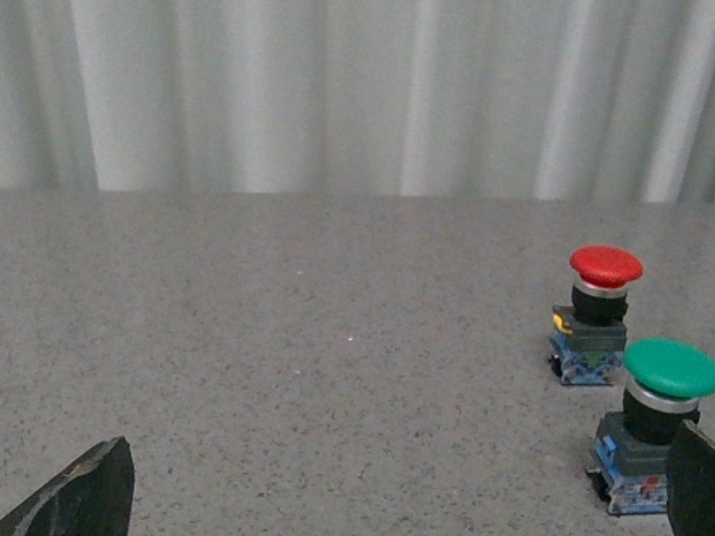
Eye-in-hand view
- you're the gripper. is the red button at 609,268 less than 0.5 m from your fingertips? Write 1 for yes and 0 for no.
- 1
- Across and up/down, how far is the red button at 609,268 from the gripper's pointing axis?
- right: 14.2 cm and down: 8.1 cm
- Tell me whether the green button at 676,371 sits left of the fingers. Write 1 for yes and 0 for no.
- 0
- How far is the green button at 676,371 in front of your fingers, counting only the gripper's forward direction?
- approx. 13.9 cm
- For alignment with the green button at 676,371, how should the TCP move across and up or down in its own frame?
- right: 13.4 cm and down: 8.1 cm
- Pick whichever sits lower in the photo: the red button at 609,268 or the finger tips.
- the finger tips
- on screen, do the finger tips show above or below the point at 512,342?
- below
